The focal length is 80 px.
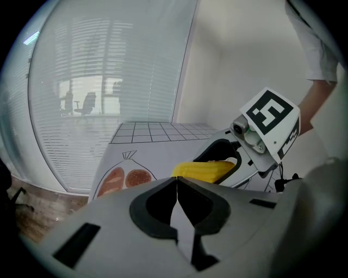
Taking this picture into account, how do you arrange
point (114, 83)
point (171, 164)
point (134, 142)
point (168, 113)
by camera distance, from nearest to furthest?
point (171, 164) → point (134, 142) → point (114, 83) → point (168, 113)

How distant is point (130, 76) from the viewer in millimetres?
328

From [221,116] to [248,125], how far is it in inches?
18.94

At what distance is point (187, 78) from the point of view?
0.42 metres

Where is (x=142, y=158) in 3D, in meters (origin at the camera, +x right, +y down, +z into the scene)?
(-0.083, 0.054, 0.196)

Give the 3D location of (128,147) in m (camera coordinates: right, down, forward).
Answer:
(-0.140, 0.028, 0.226)

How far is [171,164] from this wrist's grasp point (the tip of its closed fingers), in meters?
0.09

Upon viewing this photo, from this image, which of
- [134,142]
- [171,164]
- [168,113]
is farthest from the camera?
[168,113]

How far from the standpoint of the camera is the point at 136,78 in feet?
1.13

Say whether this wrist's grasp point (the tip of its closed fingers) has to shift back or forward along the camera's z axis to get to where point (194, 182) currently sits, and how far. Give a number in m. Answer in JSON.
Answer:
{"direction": "back", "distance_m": 0.023}

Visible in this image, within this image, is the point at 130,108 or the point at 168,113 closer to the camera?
the point at 130,108

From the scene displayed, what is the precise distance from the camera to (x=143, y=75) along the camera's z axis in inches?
13.80

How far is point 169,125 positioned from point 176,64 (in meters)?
0.36

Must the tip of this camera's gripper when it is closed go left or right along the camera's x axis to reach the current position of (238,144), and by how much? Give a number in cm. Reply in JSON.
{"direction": "right", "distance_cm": 10.0}

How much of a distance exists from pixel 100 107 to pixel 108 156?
13.48 inches

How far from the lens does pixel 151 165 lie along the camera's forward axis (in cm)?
18.2

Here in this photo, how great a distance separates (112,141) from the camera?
231 mm

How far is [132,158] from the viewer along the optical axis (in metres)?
0.19

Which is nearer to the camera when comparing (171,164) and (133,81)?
(171,164)

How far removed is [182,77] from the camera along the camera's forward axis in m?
0.41

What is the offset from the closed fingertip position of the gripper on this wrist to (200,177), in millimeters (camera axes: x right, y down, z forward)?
(32, 10, 9)

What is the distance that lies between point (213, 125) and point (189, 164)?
0.53 meters

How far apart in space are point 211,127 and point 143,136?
1.604 ft

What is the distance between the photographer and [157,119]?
0.49m

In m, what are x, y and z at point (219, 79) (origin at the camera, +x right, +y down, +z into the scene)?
(0.325, -0.426, 0.482)

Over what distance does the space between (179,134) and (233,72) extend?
54.3 cm
